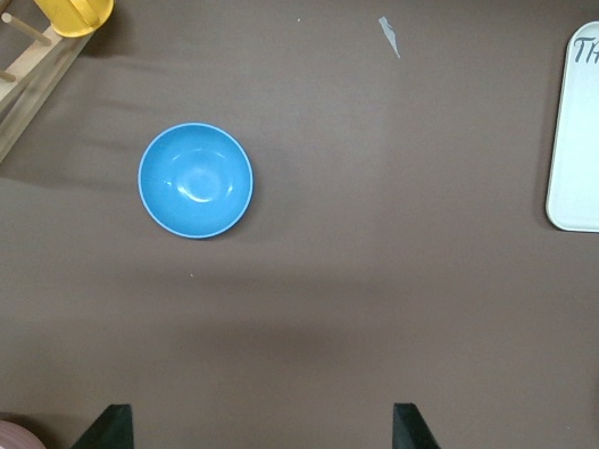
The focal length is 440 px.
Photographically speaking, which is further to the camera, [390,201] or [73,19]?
[390,201]

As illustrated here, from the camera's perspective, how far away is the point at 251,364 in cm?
59.7

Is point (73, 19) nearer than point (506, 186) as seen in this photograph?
Yes

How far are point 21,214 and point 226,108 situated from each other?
303mm

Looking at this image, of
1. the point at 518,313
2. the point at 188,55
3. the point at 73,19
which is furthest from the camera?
the point at 518,313

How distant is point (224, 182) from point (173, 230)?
0.09 metres

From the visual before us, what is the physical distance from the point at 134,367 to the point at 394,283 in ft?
1.23

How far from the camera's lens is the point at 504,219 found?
596 millimetres

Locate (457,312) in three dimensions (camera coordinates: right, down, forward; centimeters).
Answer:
(21.8, 12.1, 60.4)

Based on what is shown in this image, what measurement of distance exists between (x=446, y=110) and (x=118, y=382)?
572 millimetres

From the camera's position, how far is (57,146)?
56.2 cm

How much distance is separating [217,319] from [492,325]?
380mm

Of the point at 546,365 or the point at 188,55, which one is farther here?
the point at 546,365

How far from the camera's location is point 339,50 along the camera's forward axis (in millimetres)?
567

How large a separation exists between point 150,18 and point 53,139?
0.20 m

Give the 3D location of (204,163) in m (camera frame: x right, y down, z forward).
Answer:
(-0.121, -0.077, 0.560)

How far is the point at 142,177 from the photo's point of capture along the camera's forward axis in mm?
530

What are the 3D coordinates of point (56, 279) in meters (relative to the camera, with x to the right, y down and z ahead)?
(-0.325, 0.073, 0.576)

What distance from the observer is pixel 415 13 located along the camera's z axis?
0.57 m

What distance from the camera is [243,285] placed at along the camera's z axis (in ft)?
1.93

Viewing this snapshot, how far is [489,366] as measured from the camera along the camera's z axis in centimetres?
61.2

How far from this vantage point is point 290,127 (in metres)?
0.57

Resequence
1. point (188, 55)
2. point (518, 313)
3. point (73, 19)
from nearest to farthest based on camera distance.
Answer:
point (73, 19) → point (188, 55) → point (518, 313)
